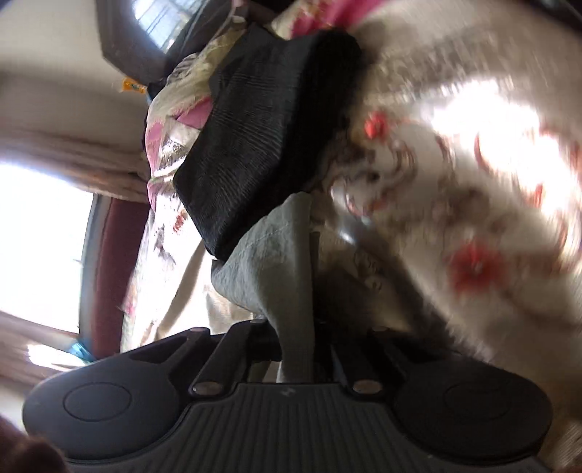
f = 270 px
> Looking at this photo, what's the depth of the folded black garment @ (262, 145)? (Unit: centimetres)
20.2 cm, roughly.
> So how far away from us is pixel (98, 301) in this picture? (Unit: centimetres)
185.0 cm from the camera.
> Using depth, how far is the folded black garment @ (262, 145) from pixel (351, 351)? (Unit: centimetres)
About 17.3 cm.
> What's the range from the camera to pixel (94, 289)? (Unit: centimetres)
191.6 cm or so.
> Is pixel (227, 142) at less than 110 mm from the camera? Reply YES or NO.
NO
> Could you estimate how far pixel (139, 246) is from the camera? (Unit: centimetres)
191.4 cm, roughly.
